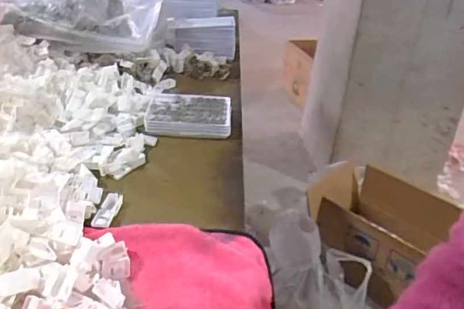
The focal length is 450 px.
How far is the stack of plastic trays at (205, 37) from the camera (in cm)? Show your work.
Endpoints: (174, 37), (235, 37)
True size ≈ 13.4 cm
Size in pixels = 235 − 174 = 61 px
Depth = focal length × true size ÷ size in pixels = 450 × 13.4 ÷ 61 = 98.9 cm
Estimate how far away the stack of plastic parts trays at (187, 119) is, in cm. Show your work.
Endpoints: (144, 113), (231, 118)
True size ≈ 13.8 cm
Size in pixels = √((231 − 144)² + (118 − 113)²) = 87 px
Depth = focal length × true size ÷ size in pixels = 450 × 13.8 ÷ 87 = 71.4 cm
